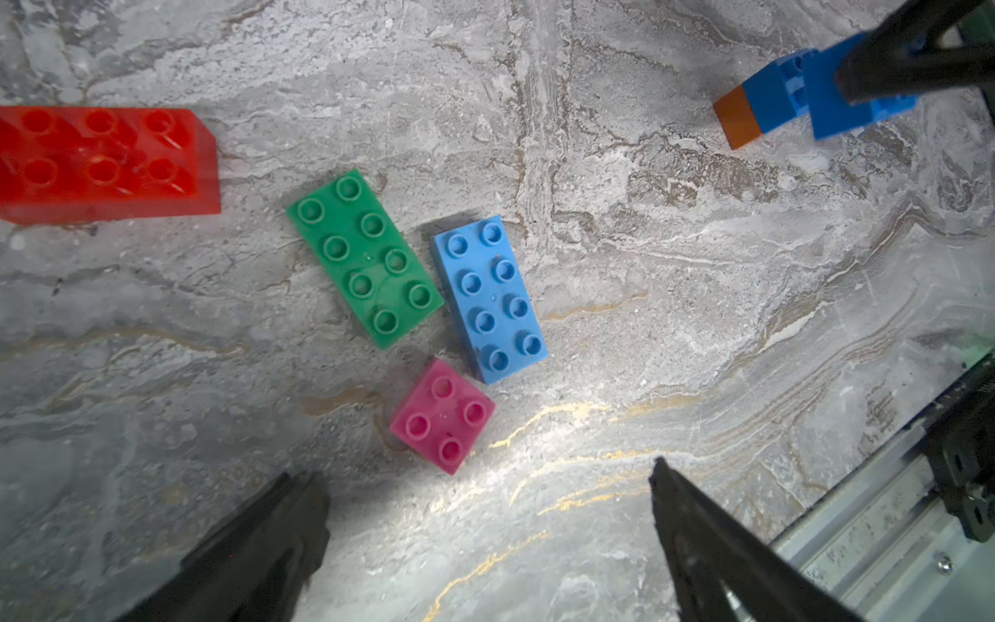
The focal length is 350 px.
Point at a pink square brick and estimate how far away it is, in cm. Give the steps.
Pixel: (442, 416)
Edge pixels: (411, 393), (476, 441)
Span in the image = √((476 - 411)² + (441 - 393)²) = 81 px
Actual span ≈ 3.2 cm
Depth = focal length · actual span / span in the image = 350 · 3.2 / 81 = 13.8 cm
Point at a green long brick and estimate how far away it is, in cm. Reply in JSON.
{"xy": [367, 259], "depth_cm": 13.7}
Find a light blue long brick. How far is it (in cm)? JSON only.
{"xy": [491, 298], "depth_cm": 15.1}
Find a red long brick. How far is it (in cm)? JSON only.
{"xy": [101, 161], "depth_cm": 11.6}
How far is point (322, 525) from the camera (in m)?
0.115
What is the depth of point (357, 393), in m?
0.149
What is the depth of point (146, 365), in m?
0.130
